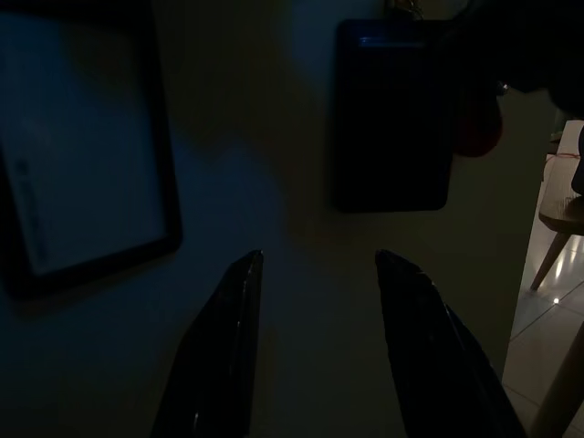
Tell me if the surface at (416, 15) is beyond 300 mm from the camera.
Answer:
no
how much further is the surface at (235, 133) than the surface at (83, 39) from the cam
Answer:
50 mm
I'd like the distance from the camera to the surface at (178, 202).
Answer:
158 mm
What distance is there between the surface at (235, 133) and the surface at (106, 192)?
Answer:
61 mm
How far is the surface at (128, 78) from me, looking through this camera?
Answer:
132 mm
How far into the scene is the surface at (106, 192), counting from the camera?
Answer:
135 mm
